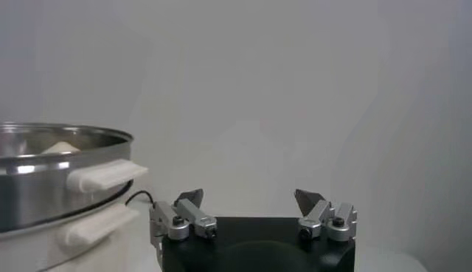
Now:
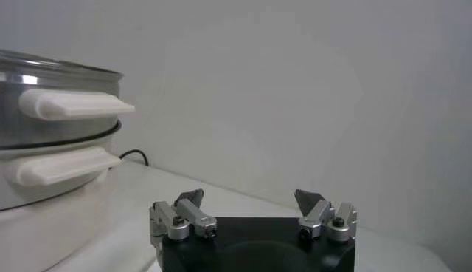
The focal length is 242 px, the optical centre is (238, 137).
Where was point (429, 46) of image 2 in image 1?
[383, 83]
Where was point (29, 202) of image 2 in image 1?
[71, 257]
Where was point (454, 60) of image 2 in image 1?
[404, 94]
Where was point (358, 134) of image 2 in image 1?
[336, 160]
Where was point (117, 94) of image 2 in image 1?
[130, 157]
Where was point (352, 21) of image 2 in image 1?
[319, 67]
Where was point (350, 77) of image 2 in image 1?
[323, 112]
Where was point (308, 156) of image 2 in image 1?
[296, 182]
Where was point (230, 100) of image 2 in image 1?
[223, 139]
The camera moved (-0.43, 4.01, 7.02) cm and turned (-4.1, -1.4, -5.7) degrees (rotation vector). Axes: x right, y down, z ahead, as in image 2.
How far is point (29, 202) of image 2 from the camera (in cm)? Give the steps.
In image 1: (71, 257)
Lens distortion: small
With the camera's turn undone = (71, 257) rotated by (4.1, 1.4, 5.7) degrees = (75, 219)
Parallax in x = 75 - 29 = 46 px
Pixels from centre = 75 - 238 = -163 px
Depth = (focal length * move right - pixels from centre * move ahead) / parallax = (242 * (-0.43) - (-163) * 7.02) / 46 = (-104.06 - (-1144.26)) / 46 = 1040.2 / 46 = 22.6 cm
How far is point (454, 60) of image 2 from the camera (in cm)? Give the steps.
In image 1: (404, 94)
Lens distortion: small
With the camera's turn undone = (404, 94) rotated by (4.1, 1.4, 5.7) degrees = (420, 93)
Parallax in x = 420 - 454 = -34 px
Pixels from centre = 420 - 238 = 182 px
Depth = (focal length * move right - pixels from centre * move ahead) / parallax = (242 * (-0.43) - 182 * 7.02) / (-34) = (-104.06 - 1277.64) / (-34) = -1381.7 / (-34) = 40.6 cm
